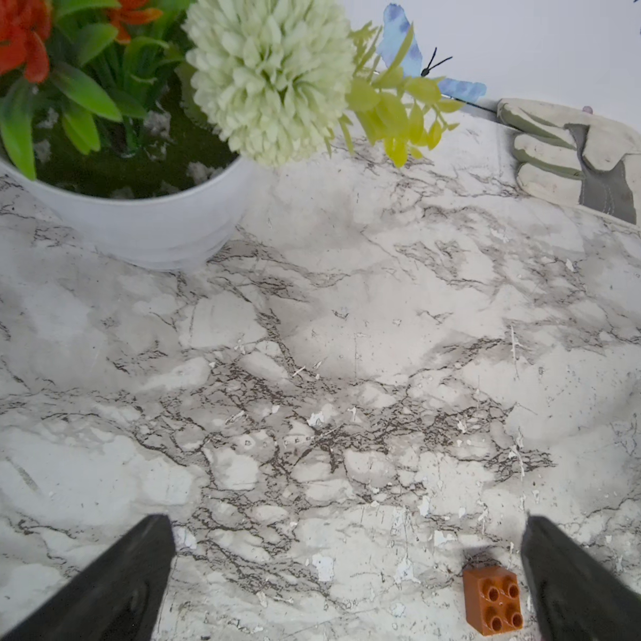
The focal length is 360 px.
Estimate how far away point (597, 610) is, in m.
0.063
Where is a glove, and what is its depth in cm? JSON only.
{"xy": [600, 161], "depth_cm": 40.6}
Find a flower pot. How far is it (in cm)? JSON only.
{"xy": [134, 220], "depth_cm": 15.9}
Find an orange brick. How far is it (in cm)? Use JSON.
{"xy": [493, 600], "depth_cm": 24.3}
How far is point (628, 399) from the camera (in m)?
0.345
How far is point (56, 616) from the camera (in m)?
0.062
